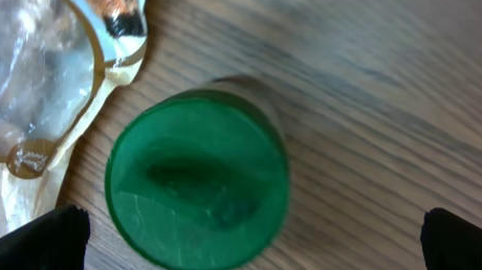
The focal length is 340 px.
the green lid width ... 6.5 cm
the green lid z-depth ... 11.6 cm
